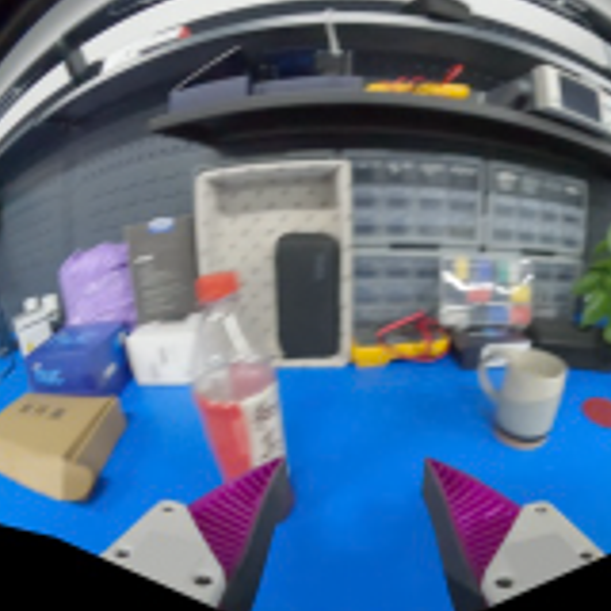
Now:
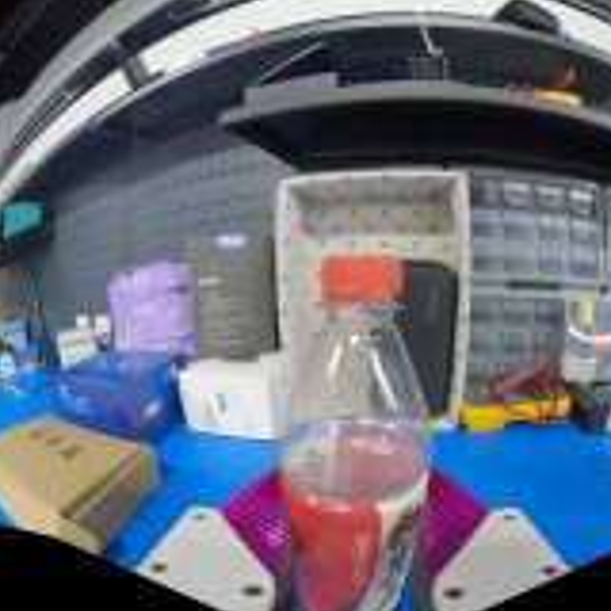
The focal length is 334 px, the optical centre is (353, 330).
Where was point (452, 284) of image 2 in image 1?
[334, 251]
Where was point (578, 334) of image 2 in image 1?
[453, 287]
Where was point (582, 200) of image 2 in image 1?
[463, 174]
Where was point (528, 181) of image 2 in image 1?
[412, 160]
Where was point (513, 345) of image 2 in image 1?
[397, 295]
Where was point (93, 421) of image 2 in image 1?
[65, 389]
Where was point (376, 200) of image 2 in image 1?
[277, 183]
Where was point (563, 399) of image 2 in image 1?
[439, 341]
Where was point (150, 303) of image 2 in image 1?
[97, 281]
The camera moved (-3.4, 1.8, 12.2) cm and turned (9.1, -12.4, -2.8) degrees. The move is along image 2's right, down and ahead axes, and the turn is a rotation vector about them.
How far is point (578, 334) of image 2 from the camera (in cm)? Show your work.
Same point in image 1: (453, 287)
Lens distortion: too large to triangulate
Depth by eye: about 41.8 cm
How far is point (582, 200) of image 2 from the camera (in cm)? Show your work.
Same point in image 1: (463, 174)
Lens distortion: too large to triangulate
Depth by eye: about 41.5 cm
